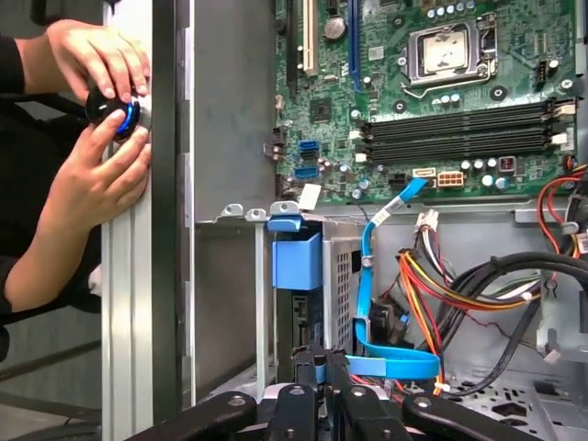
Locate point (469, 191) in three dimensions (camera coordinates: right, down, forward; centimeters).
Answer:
(14.1, -2.7, 29.1)

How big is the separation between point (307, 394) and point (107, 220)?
1.460ft

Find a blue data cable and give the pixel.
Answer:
[396, 363]

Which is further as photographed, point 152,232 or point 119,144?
point 119,144

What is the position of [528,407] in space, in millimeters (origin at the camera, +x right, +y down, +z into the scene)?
(166, 129, 253)

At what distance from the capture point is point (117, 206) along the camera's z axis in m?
0.455

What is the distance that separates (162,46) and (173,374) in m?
0.197

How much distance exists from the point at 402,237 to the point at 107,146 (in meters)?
0.368

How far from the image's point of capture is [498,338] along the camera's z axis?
29.2cm

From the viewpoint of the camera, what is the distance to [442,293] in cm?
23.8

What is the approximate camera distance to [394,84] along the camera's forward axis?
0.318 metres

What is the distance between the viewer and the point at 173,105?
0.708 feet

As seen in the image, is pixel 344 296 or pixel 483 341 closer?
pixel 344 296

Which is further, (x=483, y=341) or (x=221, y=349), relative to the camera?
(x=483, y=341)

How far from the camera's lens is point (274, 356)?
210 mm

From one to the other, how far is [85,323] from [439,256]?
1.656 m

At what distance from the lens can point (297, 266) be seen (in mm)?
198

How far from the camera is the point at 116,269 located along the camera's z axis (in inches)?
18.74
